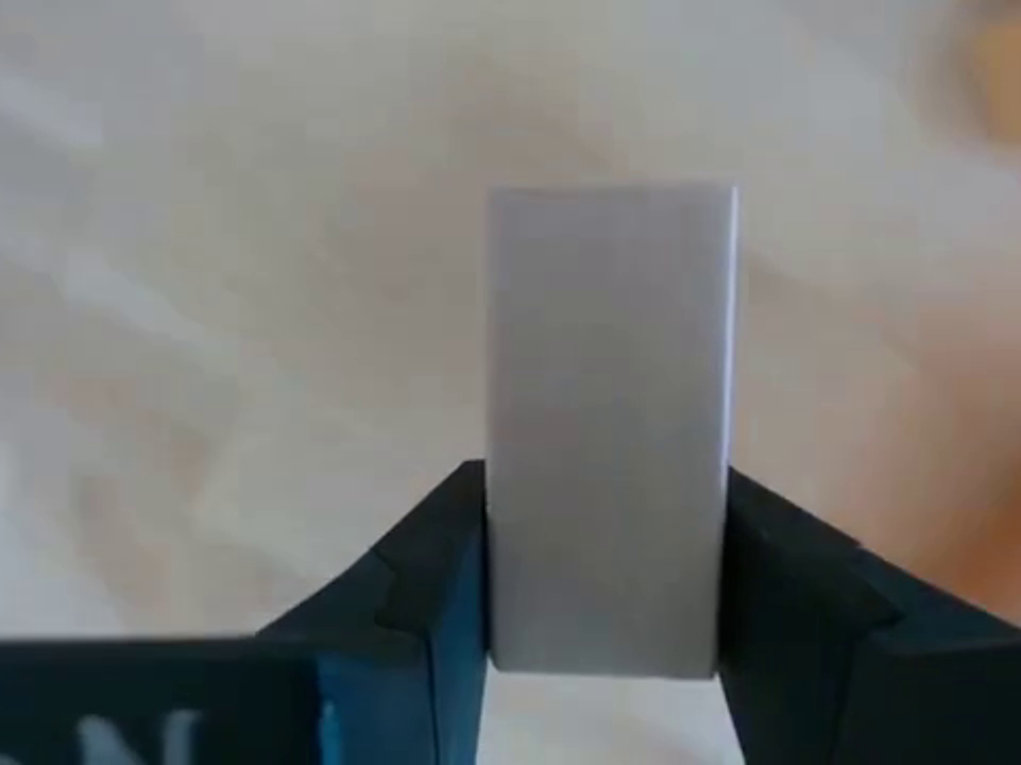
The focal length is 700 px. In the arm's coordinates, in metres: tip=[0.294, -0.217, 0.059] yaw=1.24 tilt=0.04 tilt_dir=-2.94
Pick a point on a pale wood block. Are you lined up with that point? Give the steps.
Pale wood block: pixel (607, 426)
Where the gripper would land: (578, 500)
Error right in the image: about 0.001 m
Error up in the image: about 0.022 m
Image right, in the arm's axes = (cos(yaw), sin(yaw)) = (cos(1.24), sin(1.24)) = (0.325, 0.946)
Image up, in the arm's axes = (-sin(yaw), cos(yaw)) = (-0.946, 0.325)
Move = error right * image right + error up * image up = 0.001 * (0.325, 0.946) + 0.022 * (-0.946, 0.325) = (-0.020, 0.008) m
New position = tip + move = (0.294, -0.217) + (-0.020, 0.008) = (0.274, -0.209) m
Length of the move = sqrt((-0.020)^2 + 0.008^2) = 0.022 m
Lined up (within 0.02 m)? 0.022 >= 0.02, so no
